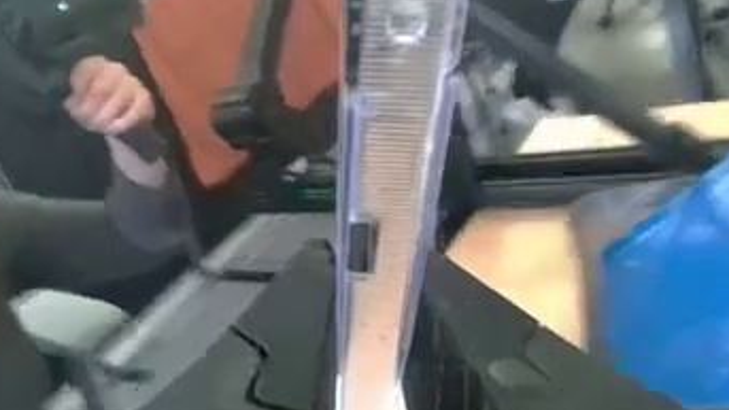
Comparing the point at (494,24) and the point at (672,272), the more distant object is the point at (494,24).
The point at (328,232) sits 0.733 m from the camera.
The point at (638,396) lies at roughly 0.065 m from the camera.
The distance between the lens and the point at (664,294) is 0.369 m.
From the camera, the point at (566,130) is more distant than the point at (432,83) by 0.639 m.
